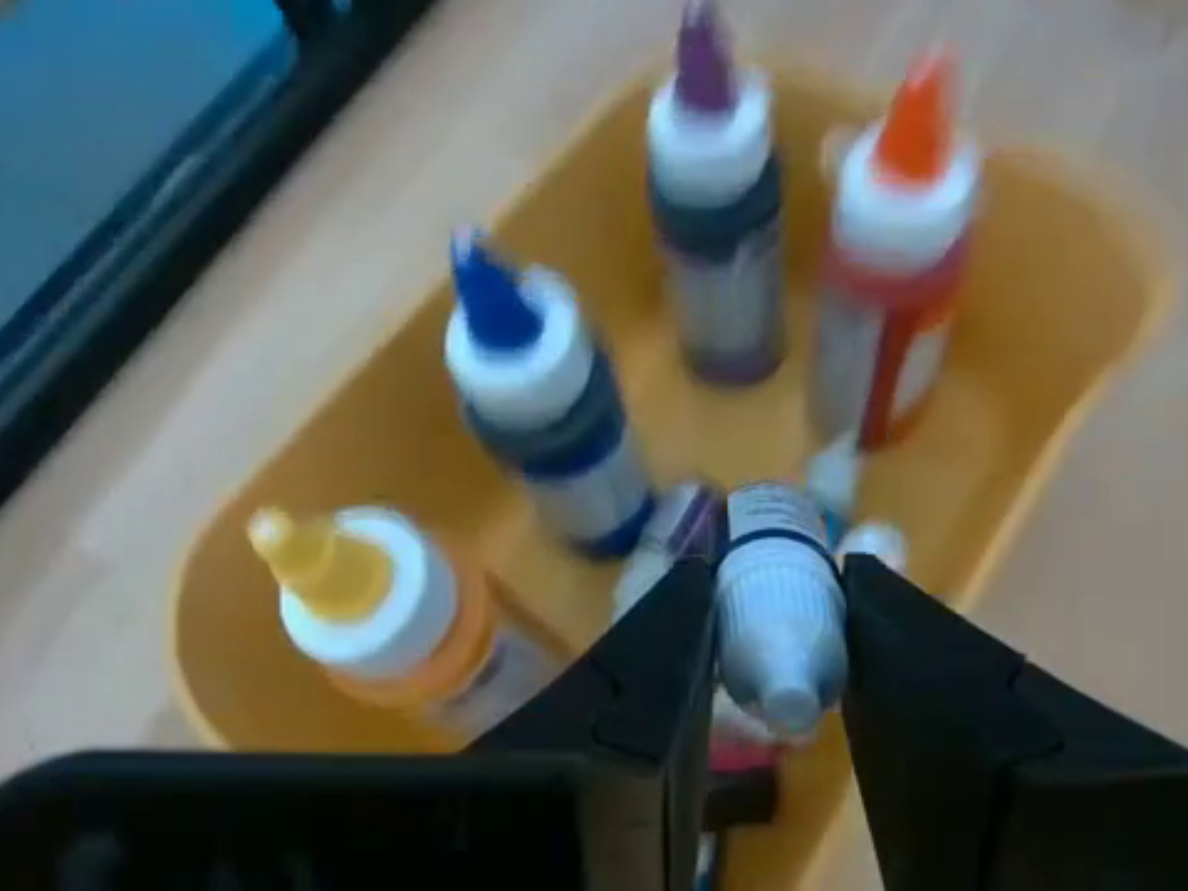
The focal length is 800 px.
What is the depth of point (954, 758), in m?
0.064
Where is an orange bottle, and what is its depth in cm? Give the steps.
Position in the image: (397, 615)
Endpoints: (341, 690), (437, 548)
Span in the image = sqrt((437 - 341)^2 + (690 - 548)^2) = 171 px
Actual span: about 3.1 cm
Depth = focal length * actual span / span in the image = 800 * 3.1 / 171 = 14.5 cm
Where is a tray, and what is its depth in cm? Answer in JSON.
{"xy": [1067, 283], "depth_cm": 19.5}
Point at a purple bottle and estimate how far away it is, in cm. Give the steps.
Position in the image: (714, 184)
Endpoints: (652, 193), (780, 190)
Span in the image = sqrt((780 - 652)^2 + (193 - 190)^2) = 128 px
Actual span: about 3.1 cm
Depth = focal length * actual span / span in the image = 800 * 3.1 / 128 = 19.4 cm
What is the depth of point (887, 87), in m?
0.312
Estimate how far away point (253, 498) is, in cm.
16.9
